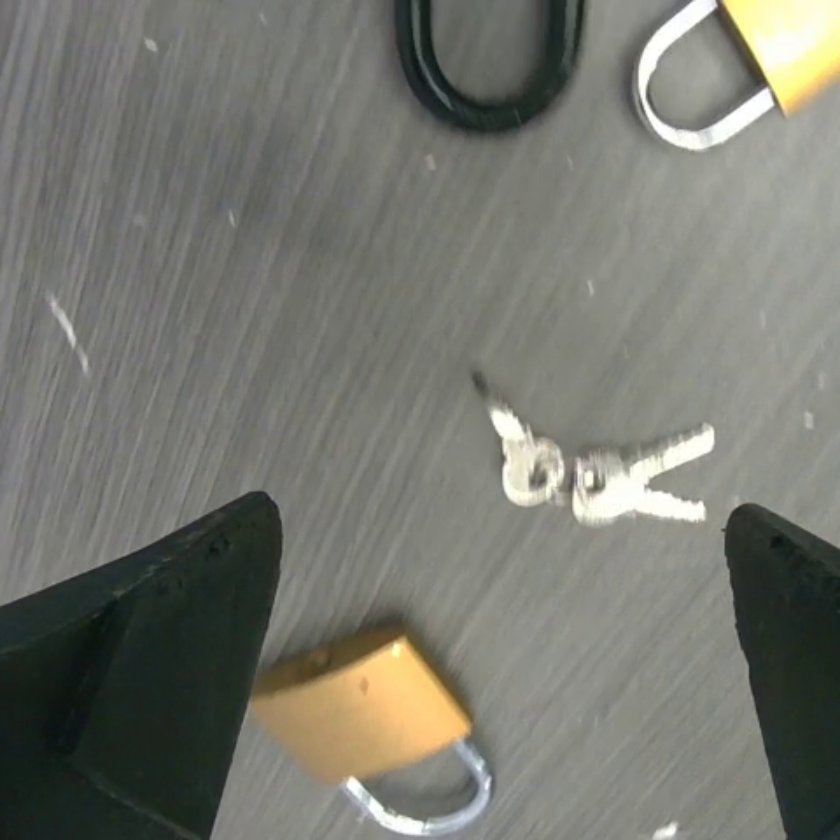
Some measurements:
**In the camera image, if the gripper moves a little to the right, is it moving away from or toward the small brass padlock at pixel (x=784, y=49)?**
toward

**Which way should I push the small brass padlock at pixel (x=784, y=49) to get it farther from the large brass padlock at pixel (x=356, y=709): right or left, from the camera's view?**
right

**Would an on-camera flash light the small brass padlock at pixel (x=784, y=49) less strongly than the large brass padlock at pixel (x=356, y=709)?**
no

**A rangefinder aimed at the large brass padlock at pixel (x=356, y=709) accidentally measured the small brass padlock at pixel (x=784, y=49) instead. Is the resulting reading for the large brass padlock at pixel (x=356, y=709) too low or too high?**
too low

